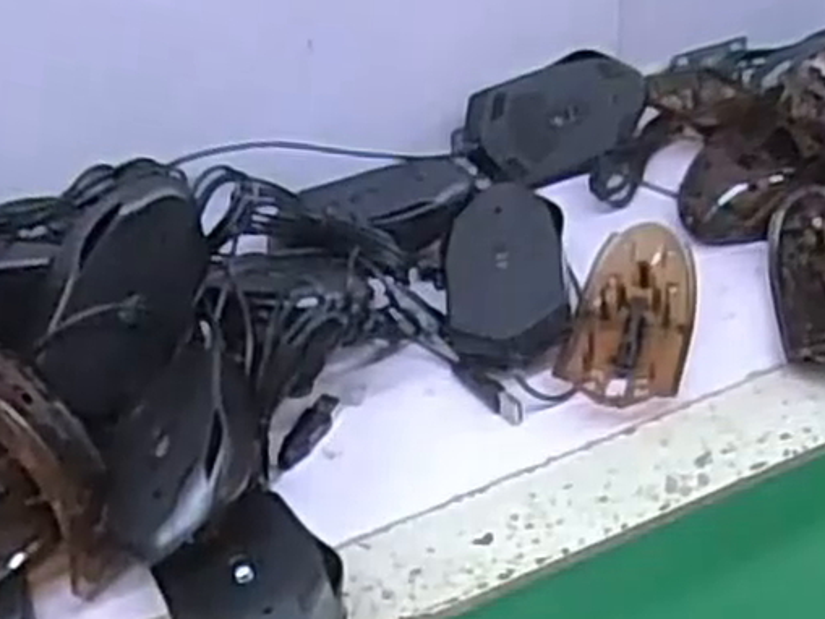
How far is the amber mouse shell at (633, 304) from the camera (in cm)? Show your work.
Edges: (669, 227), (604, 405)
True size ~ 9.5 cm
Size in the image = sqrt((669 - 604)**2 + (405 - 227)**2) = 189 px
Focal length ~ 1190 px
Depth = focal length * true size / size in the image = 1190 * 9.5 / 189 = 59.8 cm
